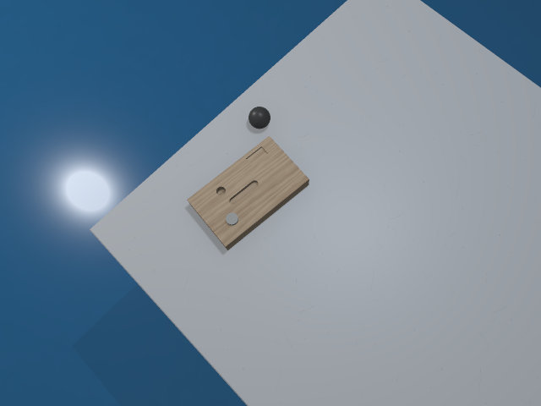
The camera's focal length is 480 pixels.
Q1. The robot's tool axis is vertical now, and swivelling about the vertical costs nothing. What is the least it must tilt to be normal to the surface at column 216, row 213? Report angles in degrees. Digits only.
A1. 0

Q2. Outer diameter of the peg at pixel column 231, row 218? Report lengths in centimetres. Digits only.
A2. 2.2

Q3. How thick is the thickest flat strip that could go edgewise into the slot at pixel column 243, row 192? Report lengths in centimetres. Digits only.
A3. 1.4

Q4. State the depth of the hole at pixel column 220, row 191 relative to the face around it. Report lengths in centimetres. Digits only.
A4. 1.6

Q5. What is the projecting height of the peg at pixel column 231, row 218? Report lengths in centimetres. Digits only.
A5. 0.7

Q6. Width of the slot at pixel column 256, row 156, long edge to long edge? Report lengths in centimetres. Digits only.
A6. 1.9

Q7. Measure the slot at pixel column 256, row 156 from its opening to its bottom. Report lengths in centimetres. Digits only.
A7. 0.5

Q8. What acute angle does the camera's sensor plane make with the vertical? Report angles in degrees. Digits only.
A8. 72

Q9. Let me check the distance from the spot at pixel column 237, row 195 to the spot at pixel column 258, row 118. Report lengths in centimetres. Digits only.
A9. 15.3

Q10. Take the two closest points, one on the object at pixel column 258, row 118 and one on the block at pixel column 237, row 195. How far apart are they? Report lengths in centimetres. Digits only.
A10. 2.6

